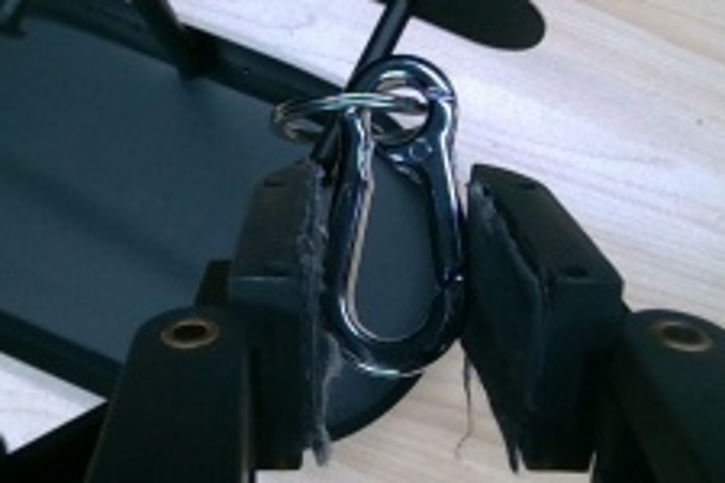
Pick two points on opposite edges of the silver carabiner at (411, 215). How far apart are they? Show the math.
Real size ≈ 2.0 cm
Edges: (330, 215), (462, 215)
Apparent size = 462 − 330 = 132 px
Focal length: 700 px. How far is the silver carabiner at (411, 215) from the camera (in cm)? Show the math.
Distance from the camera = focal length × real size / apparent size = 700 × 2.0 / 132 = 10.6 cm
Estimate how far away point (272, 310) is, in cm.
7.7
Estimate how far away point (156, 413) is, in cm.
6.1
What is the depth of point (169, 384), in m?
0.065
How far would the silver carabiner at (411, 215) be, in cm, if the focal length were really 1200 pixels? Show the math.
Distance from the camera = focal length × real size / apparent size = 1200 × 2.0 / 132 = 18.2 cm
